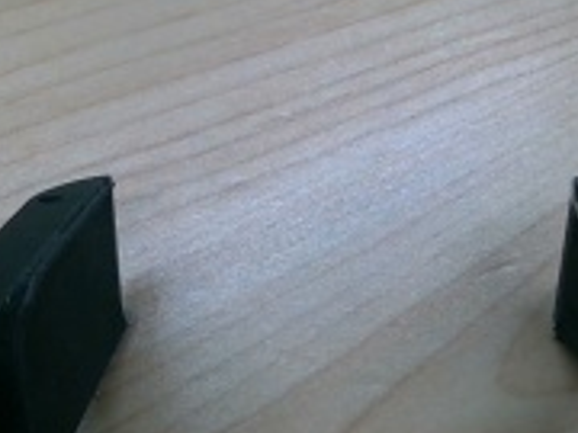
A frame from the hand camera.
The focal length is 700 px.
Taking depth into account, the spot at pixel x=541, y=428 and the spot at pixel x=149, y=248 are 6.4 cm apart.
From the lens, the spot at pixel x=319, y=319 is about 10.7 cm away.
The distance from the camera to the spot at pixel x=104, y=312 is 8.4 cm.
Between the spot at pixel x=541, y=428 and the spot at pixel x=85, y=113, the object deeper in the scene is the spot at pixel x=85, y=113.
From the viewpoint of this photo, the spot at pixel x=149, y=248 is 11.1 cm away.
